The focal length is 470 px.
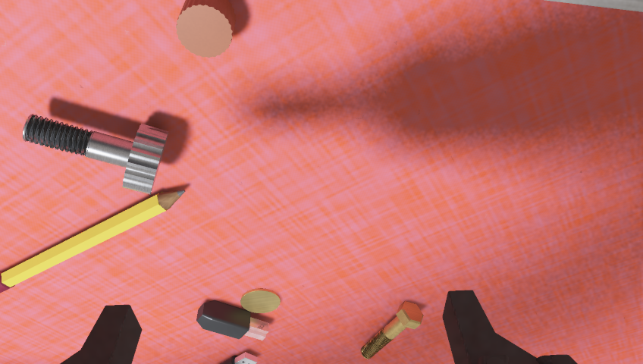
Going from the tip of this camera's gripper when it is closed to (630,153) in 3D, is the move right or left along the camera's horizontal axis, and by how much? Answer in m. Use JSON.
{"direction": "right", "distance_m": 0.165}

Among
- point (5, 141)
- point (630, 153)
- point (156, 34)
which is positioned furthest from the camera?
point (630, 153)

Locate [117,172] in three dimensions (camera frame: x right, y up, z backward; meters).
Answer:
(-0.098, 0.005, -0.226)

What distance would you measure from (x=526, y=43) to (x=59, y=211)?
0.236 m

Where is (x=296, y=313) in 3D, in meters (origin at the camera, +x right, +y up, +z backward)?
(-0.017, -0.088, -0.316)

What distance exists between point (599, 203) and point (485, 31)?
13.5 centimetres

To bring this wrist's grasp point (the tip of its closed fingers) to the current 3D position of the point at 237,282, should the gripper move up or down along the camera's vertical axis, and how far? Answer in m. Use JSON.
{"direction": "down", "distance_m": 0.026}

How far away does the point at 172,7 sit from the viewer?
0.573 feet

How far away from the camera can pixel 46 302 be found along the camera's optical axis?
292 millimetres

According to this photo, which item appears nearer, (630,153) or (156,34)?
(156,34)

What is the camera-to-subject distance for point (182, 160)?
8.80 inches

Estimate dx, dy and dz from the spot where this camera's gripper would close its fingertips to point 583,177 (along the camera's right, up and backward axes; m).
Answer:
(0.146, 0.039, -0.114)

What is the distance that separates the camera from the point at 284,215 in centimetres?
25.3

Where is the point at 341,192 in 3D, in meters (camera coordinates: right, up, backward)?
(0.010, -0.005, -0.243)

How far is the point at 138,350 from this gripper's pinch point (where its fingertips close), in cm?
25.4

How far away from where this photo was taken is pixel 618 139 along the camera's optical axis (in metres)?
0.230

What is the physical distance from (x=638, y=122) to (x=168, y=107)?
219 millimetres

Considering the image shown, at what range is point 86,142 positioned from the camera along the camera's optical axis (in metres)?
0.191

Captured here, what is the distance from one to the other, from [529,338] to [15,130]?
0.361 m

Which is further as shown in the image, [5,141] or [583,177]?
[583,177]

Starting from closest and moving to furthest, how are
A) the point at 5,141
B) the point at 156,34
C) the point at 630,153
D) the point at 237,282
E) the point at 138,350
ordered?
the point at 156,34
the point at 5,141
the point at 630,153
the point at 237,282
the point at 138,350

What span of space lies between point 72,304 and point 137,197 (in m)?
0.112

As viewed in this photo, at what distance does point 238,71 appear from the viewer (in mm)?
194

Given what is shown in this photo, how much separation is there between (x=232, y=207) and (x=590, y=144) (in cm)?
18.3

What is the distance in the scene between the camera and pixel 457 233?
270 mm

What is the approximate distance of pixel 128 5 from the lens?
0.173 metres

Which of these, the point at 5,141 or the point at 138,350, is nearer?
the point at 5,141
